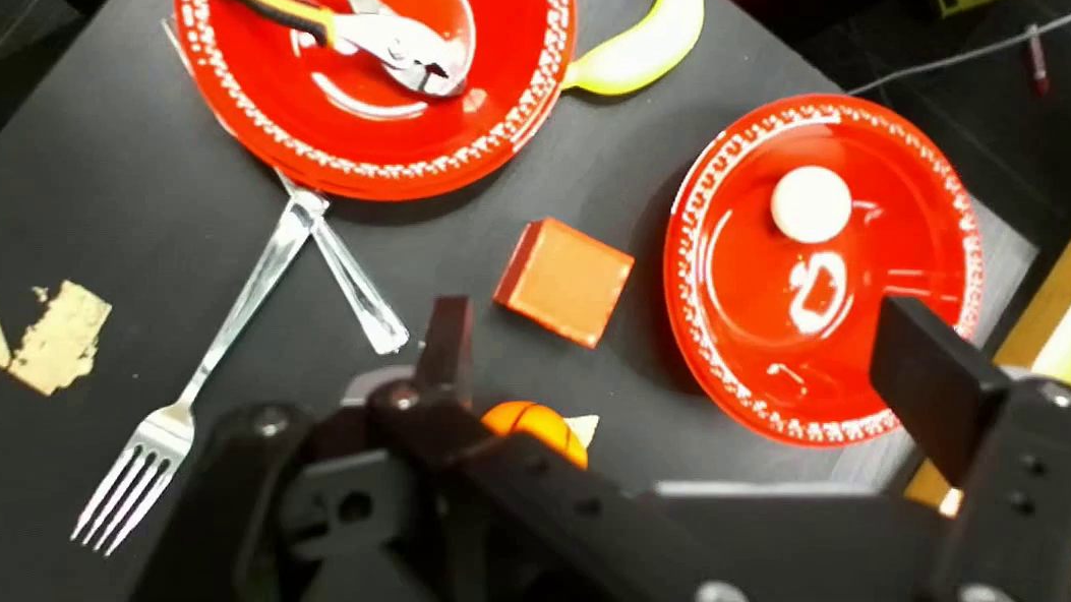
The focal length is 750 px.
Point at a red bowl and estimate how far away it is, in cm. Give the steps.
Position in the image: (773, 298)
Edges: (709, 397), (925, 137)
Apparent span = sqrt((925 - 709)**2 + (397 - 137)**2) = 338 px
Real span ~ 17.8 cm
Distance from the camera = focal length * real span / apparent span = 750 * 17.8 / 338 = 39.5 cm
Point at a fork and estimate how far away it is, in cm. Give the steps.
Position in the image: (136, 481)
Edges: (92, 546), (313, 214)
Apparent span = sqrt((313 - 92)**2 + (546 - 214)**2) = 399 px
Real span ~ 19.0 cm
Distance from the camera = focal length * real span / apparent span = 750 * 19.0 / 399 = 35.7 cm
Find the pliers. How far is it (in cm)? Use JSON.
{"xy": [421, 61], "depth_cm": 37.1}
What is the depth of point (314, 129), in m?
0.344
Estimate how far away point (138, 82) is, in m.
0.362
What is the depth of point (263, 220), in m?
0.374
